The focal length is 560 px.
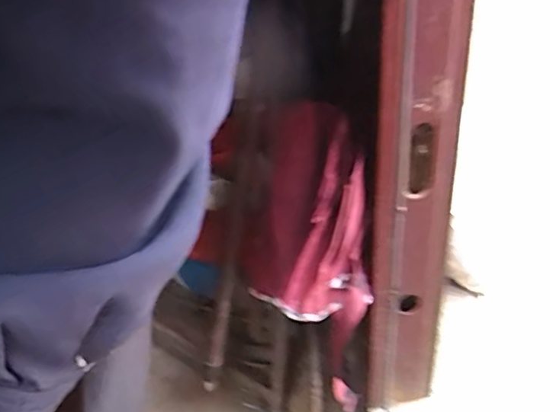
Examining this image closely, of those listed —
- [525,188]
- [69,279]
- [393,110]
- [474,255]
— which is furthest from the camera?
[474,255]

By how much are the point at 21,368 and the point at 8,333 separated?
3.0 centimetres

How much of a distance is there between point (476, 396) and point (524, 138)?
585 mm

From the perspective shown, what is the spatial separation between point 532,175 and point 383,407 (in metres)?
0.333

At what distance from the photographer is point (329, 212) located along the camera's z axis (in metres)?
0.512

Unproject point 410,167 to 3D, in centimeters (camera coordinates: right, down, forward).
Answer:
(12.8, -3.6, 51.8)

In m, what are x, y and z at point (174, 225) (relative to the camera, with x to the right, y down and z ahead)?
(-0.052, 0.010, 0.297)

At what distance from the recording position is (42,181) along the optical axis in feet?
0.847

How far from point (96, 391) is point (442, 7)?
392 millimetres

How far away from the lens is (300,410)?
28.01 inches

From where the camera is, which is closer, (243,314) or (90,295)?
(90,295)

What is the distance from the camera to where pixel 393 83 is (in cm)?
46.9

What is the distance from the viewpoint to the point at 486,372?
0.978m

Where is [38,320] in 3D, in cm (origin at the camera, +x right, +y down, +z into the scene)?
(-10.6, 5.2, 25.8)

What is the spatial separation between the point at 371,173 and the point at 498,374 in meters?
0.651

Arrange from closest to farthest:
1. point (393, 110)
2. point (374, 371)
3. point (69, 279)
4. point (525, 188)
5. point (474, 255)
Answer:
point (69, 279) < point (393, 110) < point (374, 371) < point (525, 188) < point (474, 255)

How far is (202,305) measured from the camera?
2.615ft

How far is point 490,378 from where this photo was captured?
3.218ft

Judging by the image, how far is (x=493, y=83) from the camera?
0.638 metres

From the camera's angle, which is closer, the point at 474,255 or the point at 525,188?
the point at 525,188

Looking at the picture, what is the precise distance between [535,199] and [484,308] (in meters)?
0.277

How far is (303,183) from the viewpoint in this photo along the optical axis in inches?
21.18

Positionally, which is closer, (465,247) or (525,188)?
(525,188)
